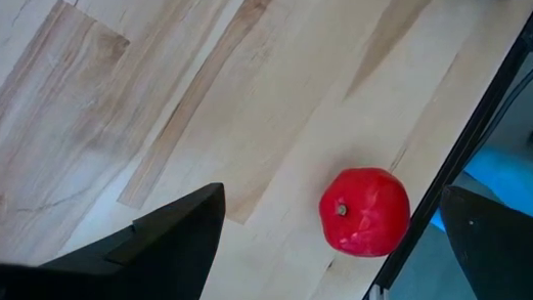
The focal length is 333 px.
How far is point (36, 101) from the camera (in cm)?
20.2
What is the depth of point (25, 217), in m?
0.21
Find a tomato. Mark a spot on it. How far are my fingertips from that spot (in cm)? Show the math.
Where the fingertips would meet: pixel (340, 201), depth ≈ 11.0 cm
Tomato: pixel (364, 211), depth ≈ 22.6 cm
Ahead = object depth − fingertip depth = 22.6 − 11.0 = 11.6 cm
Right of the fingertips ≈ 2.7 cm
Down from the fingertips ≈ 2.7 cm
Total distance = √(ahead² + right² + down²) = √(11.6² + 2.7² + 2.7²) = 12.2 cm
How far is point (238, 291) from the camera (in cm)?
27.1
